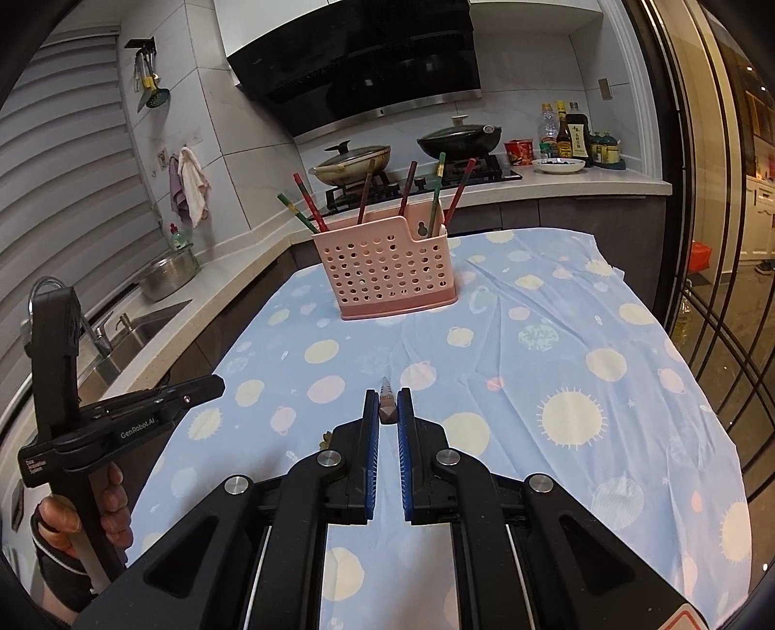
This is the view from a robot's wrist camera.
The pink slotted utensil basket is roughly 178 mm across.
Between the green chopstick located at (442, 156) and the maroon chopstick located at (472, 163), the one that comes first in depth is the maroon chopstick.
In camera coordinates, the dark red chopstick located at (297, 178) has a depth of 408 mm.
